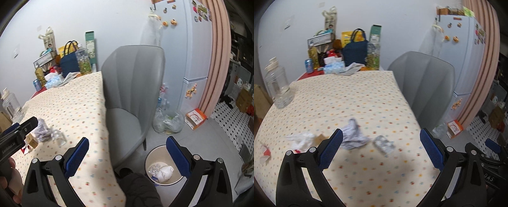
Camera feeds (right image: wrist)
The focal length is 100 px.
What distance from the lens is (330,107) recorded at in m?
0.308

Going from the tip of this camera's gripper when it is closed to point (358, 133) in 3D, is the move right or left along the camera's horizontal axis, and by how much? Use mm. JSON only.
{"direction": "left", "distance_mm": 48}

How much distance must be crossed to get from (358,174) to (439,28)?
1318mm

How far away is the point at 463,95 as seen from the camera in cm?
83.8

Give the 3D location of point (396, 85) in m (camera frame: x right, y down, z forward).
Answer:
(0.082, -0.087, 0.493)

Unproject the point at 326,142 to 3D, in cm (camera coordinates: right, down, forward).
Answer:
(-5.0, 3.7, 7.4)

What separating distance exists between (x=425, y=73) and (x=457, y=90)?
531mm

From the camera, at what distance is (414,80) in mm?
625

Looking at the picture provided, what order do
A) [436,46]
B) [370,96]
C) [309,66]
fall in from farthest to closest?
1. [436,46]
2. [309,66]
3. [370,96]

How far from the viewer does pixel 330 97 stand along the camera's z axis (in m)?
0.352

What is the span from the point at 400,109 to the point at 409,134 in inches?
4.08

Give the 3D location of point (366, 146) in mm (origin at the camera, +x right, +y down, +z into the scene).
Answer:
(-32, 106, 212)

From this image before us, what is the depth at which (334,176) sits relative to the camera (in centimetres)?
14.2

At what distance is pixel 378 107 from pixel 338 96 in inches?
6.82

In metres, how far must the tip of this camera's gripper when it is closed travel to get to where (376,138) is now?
0.083

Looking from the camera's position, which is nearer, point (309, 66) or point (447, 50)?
point (309, 66)

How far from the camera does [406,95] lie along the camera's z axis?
27.08 inches

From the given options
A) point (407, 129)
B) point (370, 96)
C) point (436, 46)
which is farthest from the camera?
point (436, 46)

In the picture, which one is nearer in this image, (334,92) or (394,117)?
(394,117)

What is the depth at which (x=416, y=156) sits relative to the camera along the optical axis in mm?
193

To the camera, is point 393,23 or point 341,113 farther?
point 393,23

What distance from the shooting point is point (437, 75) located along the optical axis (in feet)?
1.633

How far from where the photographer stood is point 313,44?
22.33 inches

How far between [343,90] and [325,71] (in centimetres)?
25.1

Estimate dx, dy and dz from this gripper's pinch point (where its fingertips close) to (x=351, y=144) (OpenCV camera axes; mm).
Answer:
(-62, 55, 55)

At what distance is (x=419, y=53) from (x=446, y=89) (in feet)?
1.118

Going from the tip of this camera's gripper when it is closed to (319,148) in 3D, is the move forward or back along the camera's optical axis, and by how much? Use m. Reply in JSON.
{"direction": "back", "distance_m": 0.065}
